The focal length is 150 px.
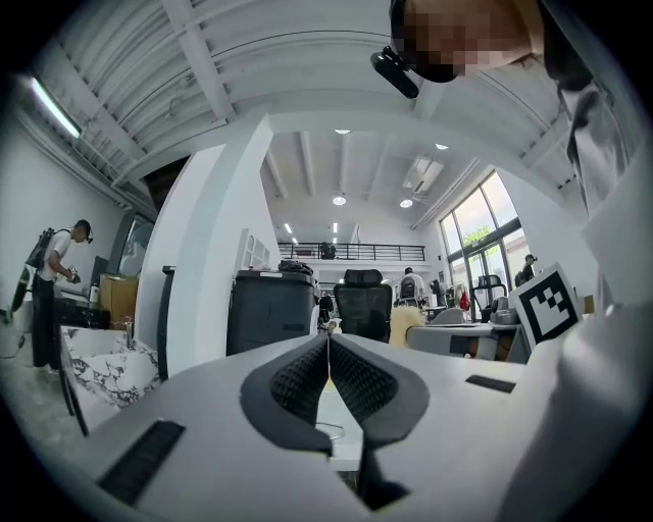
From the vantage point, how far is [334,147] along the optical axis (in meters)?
4.442

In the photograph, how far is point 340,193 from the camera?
6238 mm

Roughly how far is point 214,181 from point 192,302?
681 millimetres

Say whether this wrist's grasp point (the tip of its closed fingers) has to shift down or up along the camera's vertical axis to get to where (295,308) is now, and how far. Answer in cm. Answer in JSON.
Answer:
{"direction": "down", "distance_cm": 23.9}

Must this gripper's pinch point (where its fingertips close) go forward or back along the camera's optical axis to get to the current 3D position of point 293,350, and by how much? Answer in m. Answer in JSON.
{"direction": "back", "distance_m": 0.030}

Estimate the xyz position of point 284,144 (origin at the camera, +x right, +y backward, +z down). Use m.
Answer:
(-1.384, -4.270, -3.804)

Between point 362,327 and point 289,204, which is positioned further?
point 289,204

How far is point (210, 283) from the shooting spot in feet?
2.037

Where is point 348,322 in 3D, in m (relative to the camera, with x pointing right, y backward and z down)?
(0.179, -1.181, 0.513)

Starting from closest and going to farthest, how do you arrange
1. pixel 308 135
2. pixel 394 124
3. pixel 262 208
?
pixel 394 124 → pixel 262 208 → pixel 308 135

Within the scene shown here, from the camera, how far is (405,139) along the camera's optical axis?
143.26 inches

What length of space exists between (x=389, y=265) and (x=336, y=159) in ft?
15.206

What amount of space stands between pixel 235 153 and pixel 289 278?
2.962 ft

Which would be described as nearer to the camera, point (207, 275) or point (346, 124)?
point (207, 275)

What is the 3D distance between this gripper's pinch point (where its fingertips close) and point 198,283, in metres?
0.734

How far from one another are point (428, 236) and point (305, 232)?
17.964 ft

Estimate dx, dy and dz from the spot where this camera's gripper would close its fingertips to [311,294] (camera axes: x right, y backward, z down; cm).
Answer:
(-10.2, -86.2, 17.1)

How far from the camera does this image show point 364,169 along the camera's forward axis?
5.079 meters

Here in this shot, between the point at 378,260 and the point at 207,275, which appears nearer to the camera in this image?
the point at 207,275

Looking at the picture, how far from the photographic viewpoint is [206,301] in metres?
0.586

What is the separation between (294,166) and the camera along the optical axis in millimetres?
5211

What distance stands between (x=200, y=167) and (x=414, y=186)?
18.856 feet

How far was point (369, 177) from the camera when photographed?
539.0cm

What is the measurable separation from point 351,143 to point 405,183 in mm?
2412

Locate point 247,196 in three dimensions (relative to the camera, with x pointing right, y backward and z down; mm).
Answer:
(-532, -930, -429)

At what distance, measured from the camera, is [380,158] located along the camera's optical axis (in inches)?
178.58

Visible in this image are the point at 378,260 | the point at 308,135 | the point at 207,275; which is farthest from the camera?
the point at 378,260
